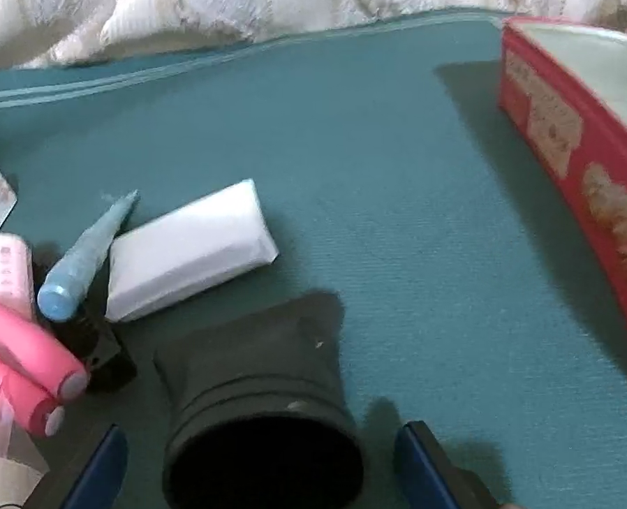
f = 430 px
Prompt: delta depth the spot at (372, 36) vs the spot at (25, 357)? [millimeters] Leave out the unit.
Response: 255

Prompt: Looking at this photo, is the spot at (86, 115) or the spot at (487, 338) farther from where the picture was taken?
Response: spot at (86, 115)

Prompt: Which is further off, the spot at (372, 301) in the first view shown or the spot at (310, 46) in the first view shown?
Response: spot at (310, 46) in the first view shown

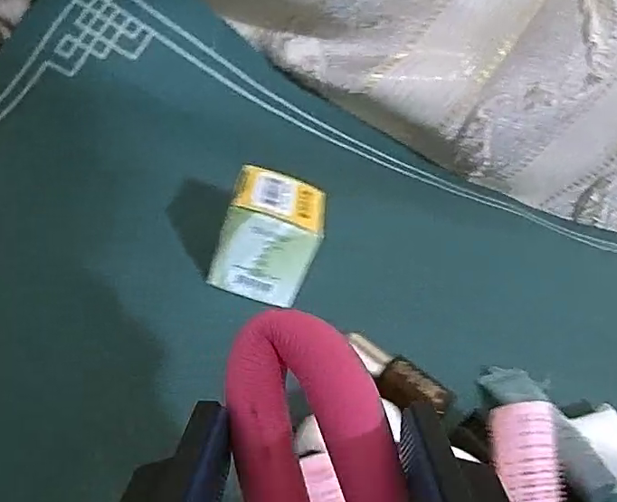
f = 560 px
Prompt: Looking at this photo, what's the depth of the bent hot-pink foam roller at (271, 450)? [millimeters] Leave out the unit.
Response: 111

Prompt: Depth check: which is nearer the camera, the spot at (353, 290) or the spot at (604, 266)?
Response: spot at (353, 290)

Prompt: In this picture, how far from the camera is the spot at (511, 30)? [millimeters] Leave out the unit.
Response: 427

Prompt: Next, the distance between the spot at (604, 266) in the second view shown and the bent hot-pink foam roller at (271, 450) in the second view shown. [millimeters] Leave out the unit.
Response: 494

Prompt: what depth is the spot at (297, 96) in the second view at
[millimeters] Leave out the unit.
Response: 487

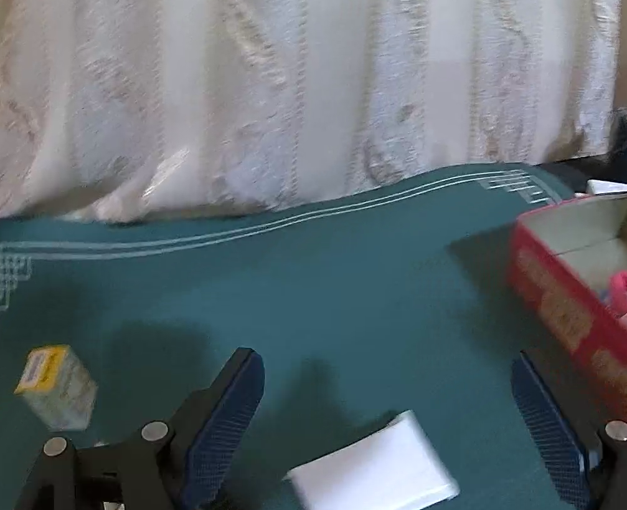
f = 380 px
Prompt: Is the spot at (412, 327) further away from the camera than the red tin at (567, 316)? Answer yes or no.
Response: Yes

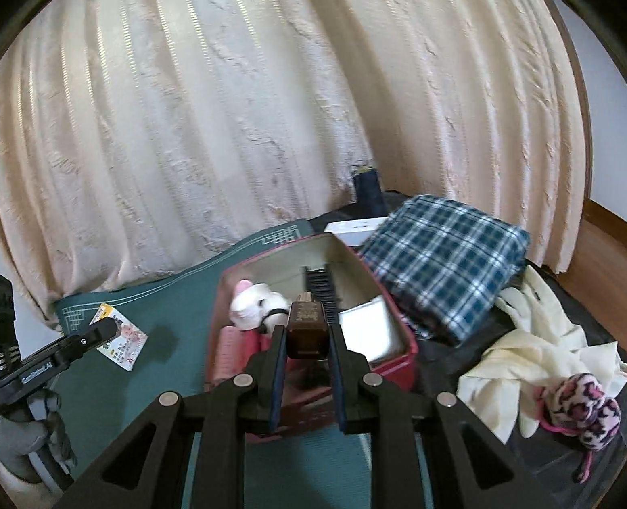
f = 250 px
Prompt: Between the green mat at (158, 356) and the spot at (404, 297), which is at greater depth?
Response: green mat at (158, 356)

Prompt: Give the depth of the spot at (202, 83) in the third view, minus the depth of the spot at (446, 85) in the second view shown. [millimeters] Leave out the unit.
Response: -101

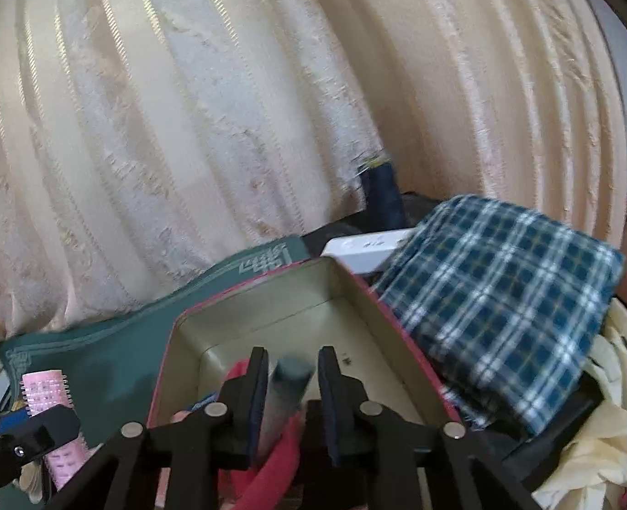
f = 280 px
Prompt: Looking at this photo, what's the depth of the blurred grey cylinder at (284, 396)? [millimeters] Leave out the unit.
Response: 114

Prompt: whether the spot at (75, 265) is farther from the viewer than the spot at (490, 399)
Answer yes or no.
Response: Yes

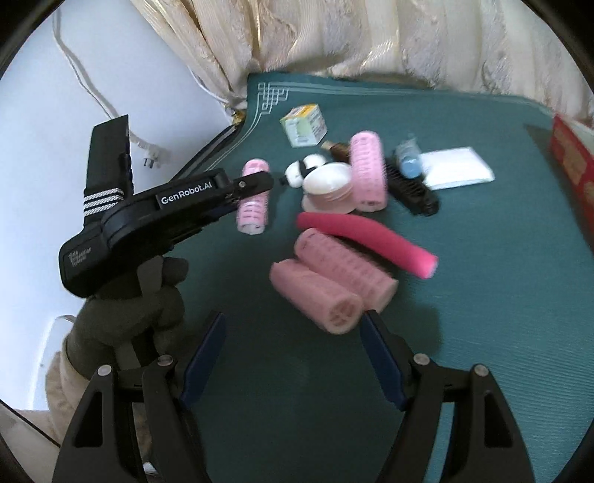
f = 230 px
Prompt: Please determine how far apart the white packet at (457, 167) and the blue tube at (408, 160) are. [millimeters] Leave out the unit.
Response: 56

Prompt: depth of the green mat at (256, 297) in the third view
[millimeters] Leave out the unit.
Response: 340

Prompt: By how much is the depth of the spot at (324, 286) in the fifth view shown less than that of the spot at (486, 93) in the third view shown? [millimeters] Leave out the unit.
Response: 123

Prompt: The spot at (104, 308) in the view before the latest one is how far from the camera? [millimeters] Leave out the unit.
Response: 393

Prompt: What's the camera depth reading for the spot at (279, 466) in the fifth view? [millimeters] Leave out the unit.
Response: 106

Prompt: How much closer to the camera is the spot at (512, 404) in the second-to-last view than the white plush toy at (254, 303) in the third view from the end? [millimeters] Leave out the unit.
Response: 147

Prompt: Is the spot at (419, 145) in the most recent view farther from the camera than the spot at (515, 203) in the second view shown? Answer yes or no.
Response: No

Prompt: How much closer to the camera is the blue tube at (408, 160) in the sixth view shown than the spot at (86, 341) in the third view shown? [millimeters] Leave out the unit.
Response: 175

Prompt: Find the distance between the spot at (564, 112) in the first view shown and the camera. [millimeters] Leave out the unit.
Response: 168

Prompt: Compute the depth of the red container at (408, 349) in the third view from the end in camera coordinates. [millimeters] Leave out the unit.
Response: 165

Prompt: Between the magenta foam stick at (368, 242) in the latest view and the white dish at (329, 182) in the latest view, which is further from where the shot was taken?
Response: white dish

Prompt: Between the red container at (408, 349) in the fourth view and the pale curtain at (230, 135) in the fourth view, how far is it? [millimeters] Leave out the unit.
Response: 474

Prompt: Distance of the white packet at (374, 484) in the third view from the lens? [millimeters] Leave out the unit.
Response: 171

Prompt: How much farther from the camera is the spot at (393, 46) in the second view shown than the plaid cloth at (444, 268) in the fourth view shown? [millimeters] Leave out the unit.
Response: 225

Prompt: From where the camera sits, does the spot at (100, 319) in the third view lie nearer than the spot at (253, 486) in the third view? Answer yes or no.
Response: No

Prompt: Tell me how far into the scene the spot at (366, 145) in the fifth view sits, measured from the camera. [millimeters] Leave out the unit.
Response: 438

